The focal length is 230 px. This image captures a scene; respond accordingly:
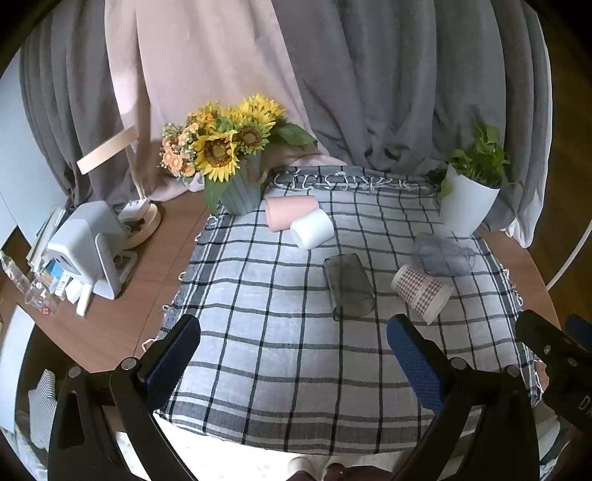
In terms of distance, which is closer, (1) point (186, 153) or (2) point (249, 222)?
(1) point (186, 153)

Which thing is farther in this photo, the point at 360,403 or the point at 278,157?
the point at 278,157

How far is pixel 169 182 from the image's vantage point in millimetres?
658

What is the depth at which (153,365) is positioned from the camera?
0.064 meters

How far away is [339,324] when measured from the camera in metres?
0.336

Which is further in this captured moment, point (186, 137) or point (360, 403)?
point (186, 137)

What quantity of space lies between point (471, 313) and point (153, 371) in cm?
45.6

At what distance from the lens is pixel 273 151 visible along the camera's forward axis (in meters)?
0.556

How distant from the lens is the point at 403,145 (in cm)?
46.4

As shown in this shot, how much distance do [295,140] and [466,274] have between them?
470 mm

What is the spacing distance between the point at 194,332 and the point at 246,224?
17.34 inches

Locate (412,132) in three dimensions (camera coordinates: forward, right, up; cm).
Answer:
(42.0, 27.5, 27.4)

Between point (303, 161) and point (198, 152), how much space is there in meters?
0.329

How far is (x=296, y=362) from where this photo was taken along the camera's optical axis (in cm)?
29.9

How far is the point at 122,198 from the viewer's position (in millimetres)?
654

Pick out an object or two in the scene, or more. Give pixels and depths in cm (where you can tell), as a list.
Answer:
- dark clear cup (347, 286)
- checked paper cup (422, 292): 29.8 cm
- white plant pot (466, 205): 38.4 cm
- sunflower vase (236, 184): 46.7 cm
- bluish clear cup (442, 255)
- pink cup (291, 217): 44.7 cm

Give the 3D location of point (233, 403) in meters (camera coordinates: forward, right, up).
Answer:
(0.259, -0.084, -0.212)

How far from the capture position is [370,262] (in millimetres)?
416
